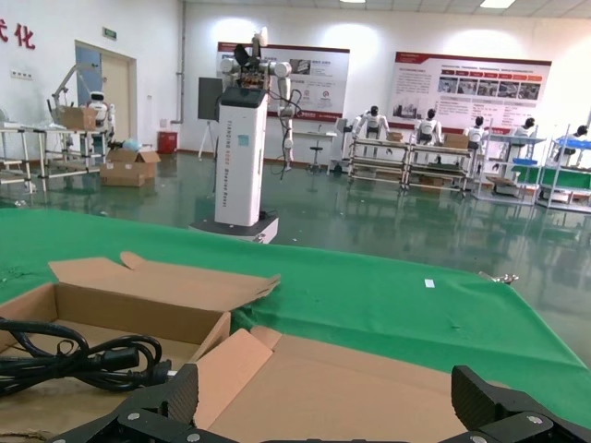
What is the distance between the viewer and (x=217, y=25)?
656.7cm

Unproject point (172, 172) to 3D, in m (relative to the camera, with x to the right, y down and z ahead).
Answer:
(-2.052, -0.845, 5.919)

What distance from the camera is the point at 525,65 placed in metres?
5.87

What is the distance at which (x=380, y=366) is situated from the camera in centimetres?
43.0

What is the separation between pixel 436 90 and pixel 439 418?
671.6 centimetres

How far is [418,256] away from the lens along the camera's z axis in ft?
10.39

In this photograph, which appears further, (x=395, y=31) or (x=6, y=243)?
(x=395, y=31)

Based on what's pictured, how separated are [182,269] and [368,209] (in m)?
3.98

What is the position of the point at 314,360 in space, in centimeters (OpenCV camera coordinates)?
(2.0, 16.4, 43.4)

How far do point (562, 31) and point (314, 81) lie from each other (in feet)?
13.24

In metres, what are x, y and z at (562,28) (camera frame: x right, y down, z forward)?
(4.225, -3.117, 5.700)

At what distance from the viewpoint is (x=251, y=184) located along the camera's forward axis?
8.410 feet

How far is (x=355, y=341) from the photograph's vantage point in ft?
1.61

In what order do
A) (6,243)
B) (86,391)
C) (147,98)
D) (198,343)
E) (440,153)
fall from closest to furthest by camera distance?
(86,391)
(198,343)
(6,243)
(440,153)
(147,98)

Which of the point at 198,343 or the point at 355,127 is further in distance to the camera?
the point at 355,127

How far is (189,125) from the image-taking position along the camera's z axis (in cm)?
708.4

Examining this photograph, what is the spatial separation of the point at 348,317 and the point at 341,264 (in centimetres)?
20.4

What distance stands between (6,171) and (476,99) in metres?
6.89

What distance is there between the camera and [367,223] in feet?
12.81

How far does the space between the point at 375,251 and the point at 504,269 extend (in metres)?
1.09

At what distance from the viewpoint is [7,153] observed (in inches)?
169.49

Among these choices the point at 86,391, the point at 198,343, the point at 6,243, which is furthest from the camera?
the point at 6,243

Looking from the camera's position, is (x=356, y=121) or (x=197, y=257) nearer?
(x=197, y=257)
